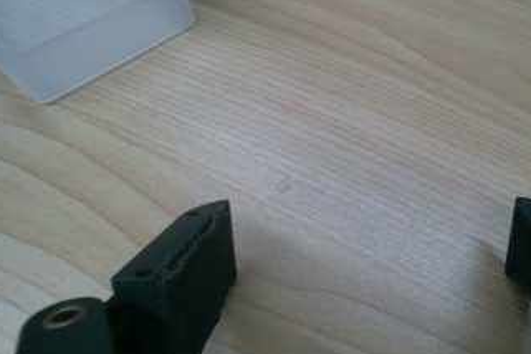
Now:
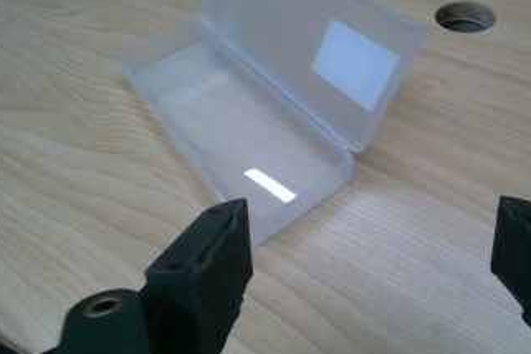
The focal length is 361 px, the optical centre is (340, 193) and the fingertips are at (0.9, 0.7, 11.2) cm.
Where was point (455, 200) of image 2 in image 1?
[329, 42]
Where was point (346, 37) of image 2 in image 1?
out of view
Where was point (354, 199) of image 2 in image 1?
[193, 46]
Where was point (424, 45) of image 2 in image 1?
out of view
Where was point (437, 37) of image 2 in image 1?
out of view
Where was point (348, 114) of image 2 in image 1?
out of view
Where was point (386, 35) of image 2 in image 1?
out of view
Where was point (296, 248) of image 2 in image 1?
[102, 106]
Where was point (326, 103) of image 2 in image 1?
out of view
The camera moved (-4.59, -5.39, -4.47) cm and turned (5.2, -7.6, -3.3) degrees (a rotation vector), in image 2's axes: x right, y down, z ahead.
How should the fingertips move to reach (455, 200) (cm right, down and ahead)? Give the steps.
Match in image 1: (329, 42)
Lens distortion: small
With the camera's turn undone = (329, 42) rotated by (-5.2, 7.6, 3.3) degrees = (384, 79)
Disparity in y = 79 - 200 = -121 px
Pixels from centre = 79 - 193 = -114 px
Depth = (focal length · move down - pixels from centre · move ahead) / disparity = (361 · (-5.39) - (-114) · (-4.47)) / (-121) = (-1945.79 - 509.58) / (-121) = -2455.37 / (-121) = 20.3 cm
Right of the camera = (x - centre x) · depth / focal length = (455 - 340) · 20.3 / 361 = 6.5 cm
Down from the camera = (y - centre y) · depth / focal length = (200 - 193) · 20.3 / 361 = 0.4 cm
From the fingertips = (right, down, depth) - fingertips = (6.5, 0.4, 20.3) - (0.9, 0.7, 11.2) = (5.6, -0.3, 9.1) cm
Between the fingers? no
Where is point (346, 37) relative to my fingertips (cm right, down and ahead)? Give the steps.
Match in image 1: out of view, so can't triangulate
Depth ≈ 20.3 cm
Right of the camera = (x - centre x) · depth / focal length = (346 - 340) · 20.3 / 361 = 0.3 cm
Down from the camera = (y - centre y) · depth / focal length = (37 - 193) · 20.3 / 361 = -8.8 cm
From the fingertips = (right, down, depth) - fingertips = (0.3, -8.8, 20.3) - (0.9, 0.7, 11.2) = (-0.6, -9.5, 9.1) cm
Between the fingers? no
